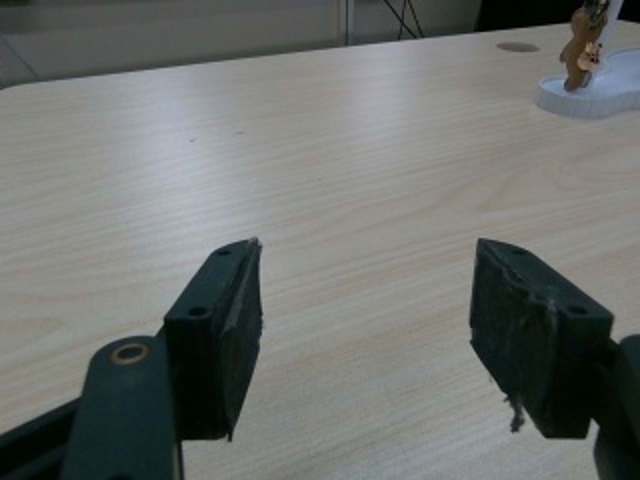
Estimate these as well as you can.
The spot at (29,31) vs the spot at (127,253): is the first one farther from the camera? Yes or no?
Yes.
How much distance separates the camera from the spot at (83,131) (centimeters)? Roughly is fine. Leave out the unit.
32
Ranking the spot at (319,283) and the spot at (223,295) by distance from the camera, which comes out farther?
spot at (319,283)
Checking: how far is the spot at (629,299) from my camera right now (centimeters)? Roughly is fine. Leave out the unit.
18
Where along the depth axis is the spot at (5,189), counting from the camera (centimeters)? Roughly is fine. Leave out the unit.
25
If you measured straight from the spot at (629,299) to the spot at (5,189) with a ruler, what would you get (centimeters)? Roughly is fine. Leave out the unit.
32
